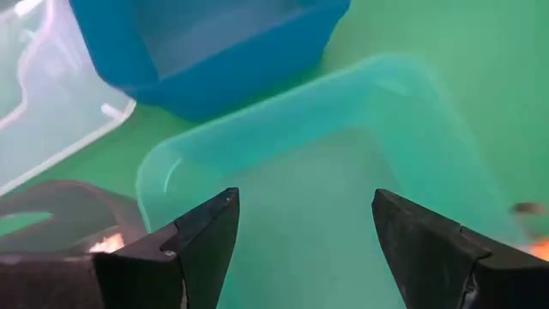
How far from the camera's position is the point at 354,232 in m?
0.17

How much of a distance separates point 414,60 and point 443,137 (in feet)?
0.19

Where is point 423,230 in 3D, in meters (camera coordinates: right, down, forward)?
(0.039, 0.019, 0.073)

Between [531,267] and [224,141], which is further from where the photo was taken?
[224,141]

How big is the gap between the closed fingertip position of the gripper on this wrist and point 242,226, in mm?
77

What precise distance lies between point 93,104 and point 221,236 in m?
0.17

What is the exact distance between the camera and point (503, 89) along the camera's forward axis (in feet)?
0.62

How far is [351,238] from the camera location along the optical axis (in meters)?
0.17

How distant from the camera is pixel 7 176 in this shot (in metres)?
0.19

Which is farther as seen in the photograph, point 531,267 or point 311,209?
point 311,209

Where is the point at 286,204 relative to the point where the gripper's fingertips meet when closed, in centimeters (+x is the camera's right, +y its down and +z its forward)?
(-0.4, 1.1, 6.8)

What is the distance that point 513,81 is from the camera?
7.42 inches

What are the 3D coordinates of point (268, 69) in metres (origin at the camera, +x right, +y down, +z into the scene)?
(-0.005, -0.054, 0.170)

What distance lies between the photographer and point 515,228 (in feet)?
0.55

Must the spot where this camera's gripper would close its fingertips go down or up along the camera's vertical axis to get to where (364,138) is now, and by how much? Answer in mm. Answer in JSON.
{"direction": "up", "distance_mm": 32}

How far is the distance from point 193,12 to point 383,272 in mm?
225

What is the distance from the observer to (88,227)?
172 mm

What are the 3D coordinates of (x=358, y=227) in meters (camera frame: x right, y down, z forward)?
(0.051, 0.044, 0.175)

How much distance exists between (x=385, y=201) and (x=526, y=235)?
14.0cm

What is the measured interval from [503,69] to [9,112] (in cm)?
35.1

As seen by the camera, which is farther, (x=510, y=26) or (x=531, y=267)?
(x=510, y=26)

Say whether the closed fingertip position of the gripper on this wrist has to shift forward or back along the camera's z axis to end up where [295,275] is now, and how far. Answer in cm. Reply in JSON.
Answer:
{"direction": "forward", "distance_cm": 6.0}

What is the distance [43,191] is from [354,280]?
21.3 centimetres

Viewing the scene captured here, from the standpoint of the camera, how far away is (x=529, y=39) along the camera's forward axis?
195mm

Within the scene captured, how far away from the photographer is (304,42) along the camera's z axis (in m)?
0.16
